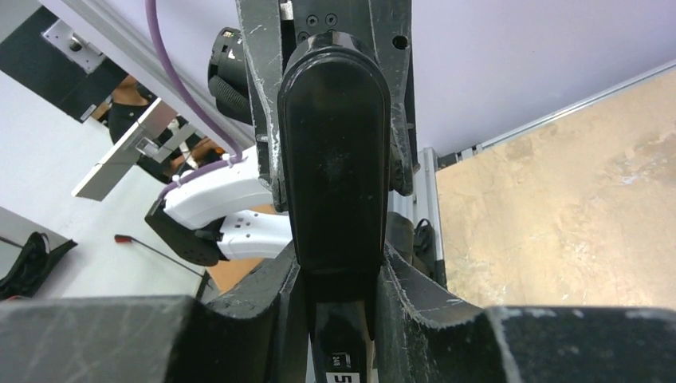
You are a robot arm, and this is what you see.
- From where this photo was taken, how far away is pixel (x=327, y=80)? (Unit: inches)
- 3.0 inches.
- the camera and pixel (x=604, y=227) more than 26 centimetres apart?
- Yes.
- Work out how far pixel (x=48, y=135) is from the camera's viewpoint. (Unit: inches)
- 90.4 inches.
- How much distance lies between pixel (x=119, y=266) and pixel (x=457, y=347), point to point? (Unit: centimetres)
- 280.3 centimetres.
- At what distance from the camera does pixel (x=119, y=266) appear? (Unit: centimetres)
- 233.7 centimetres.
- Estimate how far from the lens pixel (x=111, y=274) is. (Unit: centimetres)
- 228.2 centimetres.
